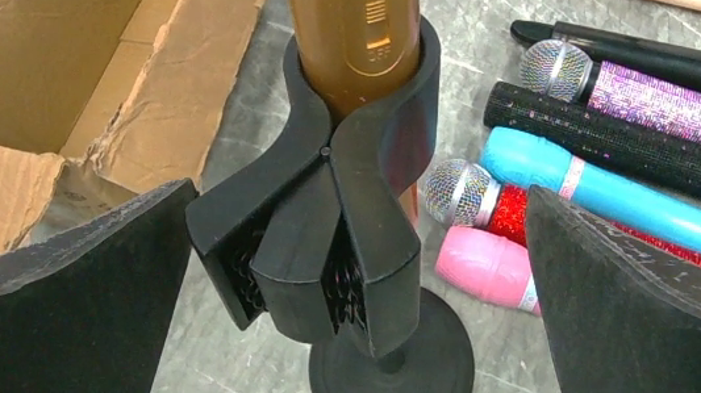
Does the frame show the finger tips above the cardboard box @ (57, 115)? No.
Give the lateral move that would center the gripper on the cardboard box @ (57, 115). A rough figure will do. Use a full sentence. Centering the tool tip on the cardboard box @ (57, 115) calls for a sideways translation of 27 cm left.
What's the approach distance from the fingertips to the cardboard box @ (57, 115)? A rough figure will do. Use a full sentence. The axial distance from the jaws to the cardboard box @ (57, 115) is 23 cm.
